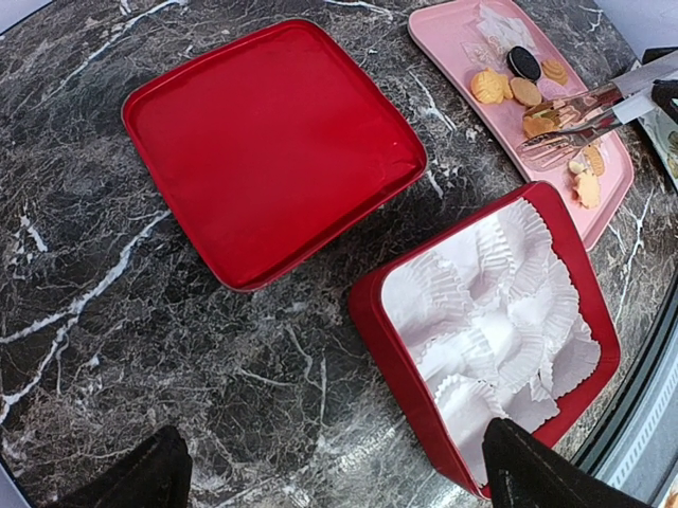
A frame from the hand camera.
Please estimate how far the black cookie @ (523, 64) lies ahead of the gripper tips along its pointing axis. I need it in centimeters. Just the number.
33

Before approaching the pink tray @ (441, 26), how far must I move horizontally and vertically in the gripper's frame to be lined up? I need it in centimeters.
12 right and 18 up

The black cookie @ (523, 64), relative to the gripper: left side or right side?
right

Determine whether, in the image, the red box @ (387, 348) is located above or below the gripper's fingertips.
above

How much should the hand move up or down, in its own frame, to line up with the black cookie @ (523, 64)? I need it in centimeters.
15 up

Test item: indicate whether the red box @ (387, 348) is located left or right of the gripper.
right

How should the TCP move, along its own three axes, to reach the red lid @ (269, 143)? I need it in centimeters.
5 left, 6 up and 21 forward

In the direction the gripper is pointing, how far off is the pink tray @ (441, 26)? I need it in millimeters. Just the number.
338

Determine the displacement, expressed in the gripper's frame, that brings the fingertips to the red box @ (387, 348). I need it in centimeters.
3 right, 5 down and 11 forward

